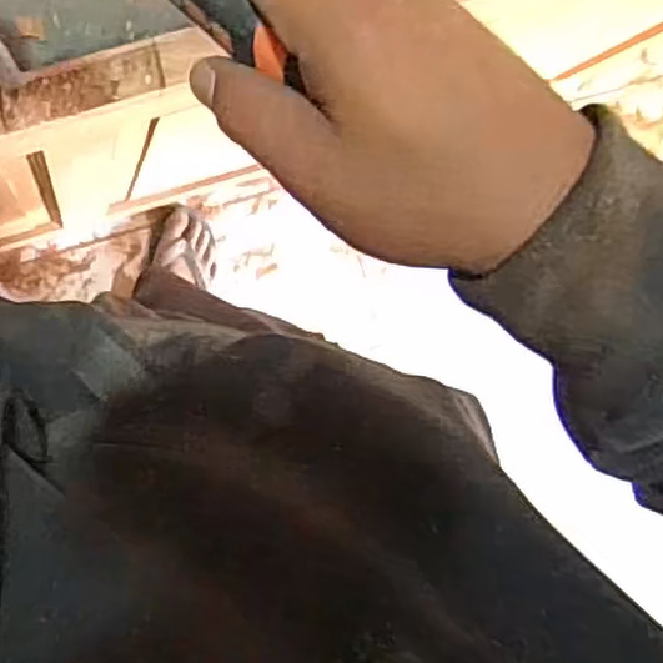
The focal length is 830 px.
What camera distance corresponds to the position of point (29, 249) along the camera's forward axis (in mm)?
1269

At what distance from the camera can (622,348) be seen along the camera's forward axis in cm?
24.6

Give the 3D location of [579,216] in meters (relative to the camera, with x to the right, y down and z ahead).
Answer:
(0.062, -0.031, 0.231)

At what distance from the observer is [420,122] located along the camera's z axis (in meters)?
0.23

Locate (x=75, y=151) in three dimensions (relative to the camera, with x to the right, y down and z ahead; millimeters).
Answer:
(-397, -280, 1223)

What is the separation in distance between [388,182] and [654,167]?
6.7 cm

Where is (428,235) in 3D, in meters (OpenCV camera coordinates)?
(0.025, -0.028, 0.238)

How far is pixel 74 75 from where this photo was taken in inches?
18.96

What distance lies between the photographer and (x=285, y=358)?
14.89 inches

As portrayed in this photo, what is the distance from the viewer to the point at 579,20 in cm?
142.2

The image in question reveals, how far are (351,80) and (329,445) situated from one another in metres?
0.17

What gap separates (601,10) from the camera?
1398 millimetres

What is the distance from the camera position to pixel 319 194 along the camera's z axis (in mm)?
240

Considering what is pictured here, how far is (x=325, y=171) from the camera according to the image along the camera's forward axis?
0.778 feet

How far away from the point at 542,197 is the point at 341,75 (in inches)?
2.46
